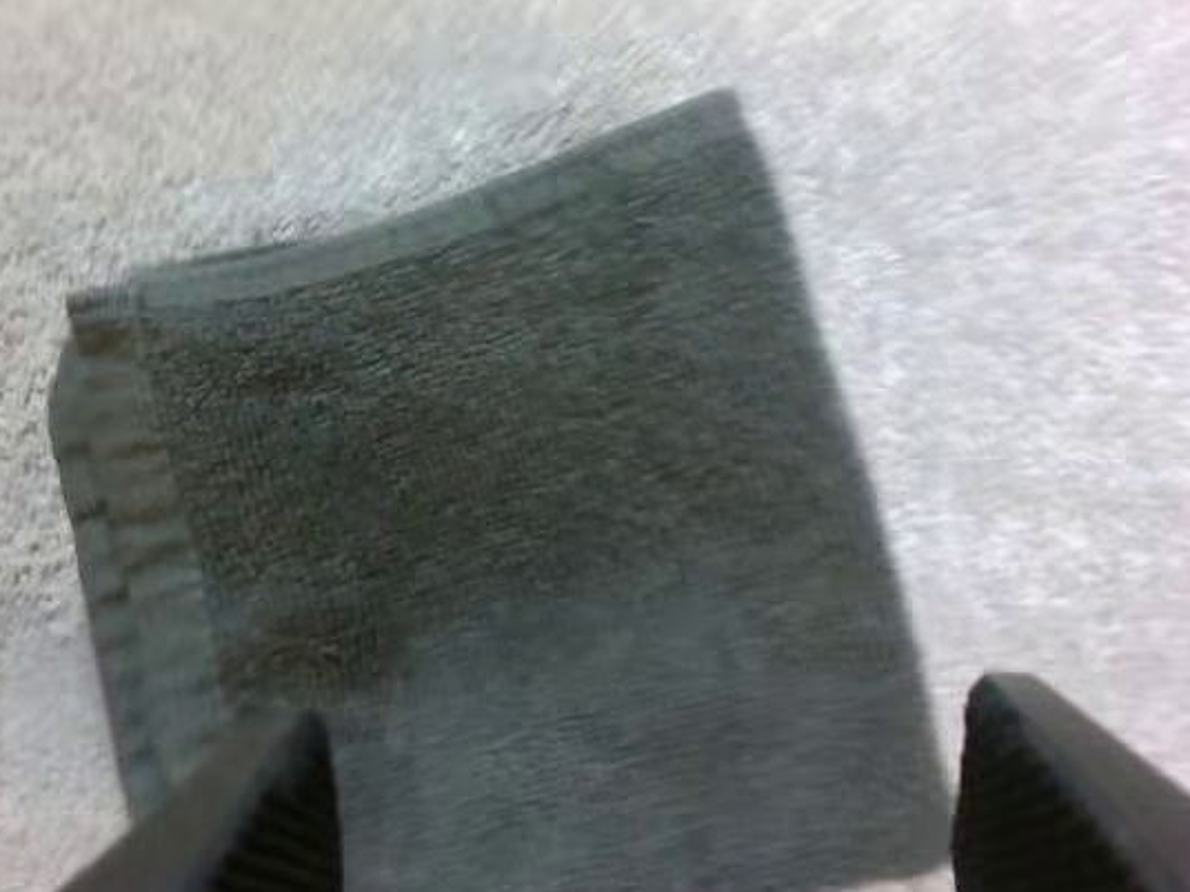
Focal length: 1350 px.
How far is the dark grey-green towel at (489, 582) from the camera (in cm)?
25.5
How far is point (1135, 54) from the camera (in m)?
0.29
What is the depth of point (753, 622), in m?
0.25
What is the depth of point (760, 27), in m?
0.29
